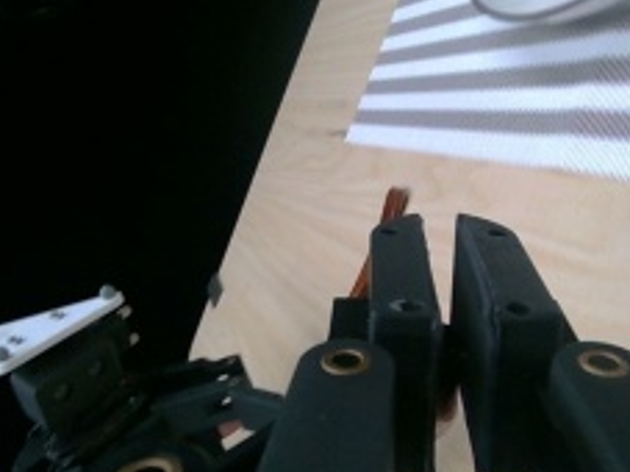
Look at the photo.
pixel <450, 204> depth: 29.9 centimetres
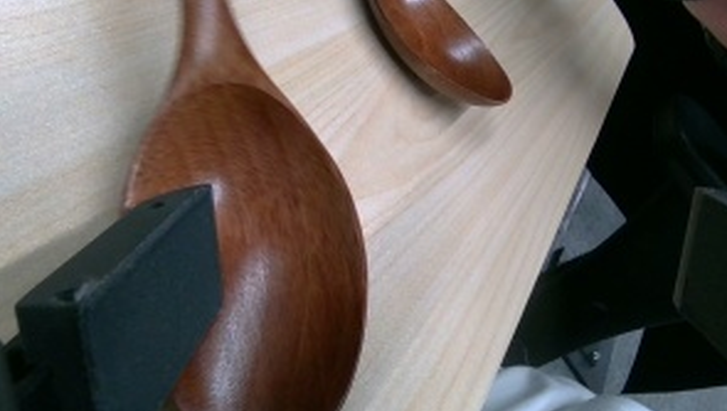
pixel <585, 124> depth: 26.3 centimetres
